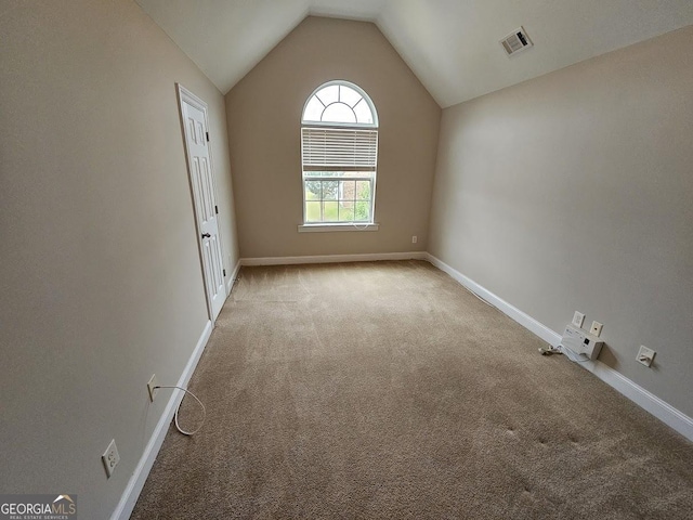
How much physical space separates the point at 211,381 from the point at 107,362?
0.97 metres

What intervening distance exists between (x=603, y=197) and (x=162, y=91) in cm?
298

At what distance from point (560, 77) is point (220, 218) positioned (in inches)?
130

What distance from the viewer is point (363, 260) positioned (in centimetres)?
461

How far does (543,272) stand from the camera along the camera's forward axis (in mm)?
2621

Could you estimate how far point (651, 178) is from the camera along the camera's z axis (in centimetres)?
180

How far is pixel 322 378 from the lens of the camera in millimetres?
2102

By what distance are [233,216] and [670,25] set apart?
158 inches

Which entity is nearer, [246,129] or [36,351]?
[36,351]

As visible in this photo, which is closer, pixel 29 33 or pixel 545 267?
pixel 29 33

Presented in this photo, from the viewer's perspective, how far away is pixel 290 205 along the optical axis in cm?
416

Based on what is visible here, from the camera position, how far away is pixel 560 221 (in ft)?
7.95

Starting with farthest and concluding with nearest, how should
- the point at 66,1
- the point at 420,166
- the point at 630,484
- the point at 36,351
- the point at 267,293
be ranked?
the point at 420,166, the point at 267,293, the point at 630,484, the point at 66,1, the point at 36,351

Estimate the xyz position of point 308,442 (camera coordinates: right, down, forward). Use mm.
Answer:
(-208, 987, 1614)

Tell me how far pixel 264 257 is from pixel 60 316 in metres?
3.42

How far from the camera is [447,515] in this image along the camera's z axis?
4.22 ft

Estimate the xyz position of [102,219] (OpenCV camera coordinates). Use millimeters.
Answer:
(-976, -162, 1192)

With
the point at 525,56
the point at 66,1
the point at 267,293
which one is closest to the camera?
the point at 66,1

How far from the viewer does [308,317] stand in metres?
2.92

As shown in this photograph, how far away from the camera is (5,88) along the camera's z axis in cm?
80

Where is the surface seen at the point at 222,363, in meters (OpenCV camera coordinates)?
(-0.94, 0.78, 2.25)

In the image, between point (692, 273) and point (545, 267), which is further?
point (545, 267)

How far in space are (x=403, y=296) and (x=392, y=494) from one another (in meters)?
2.22
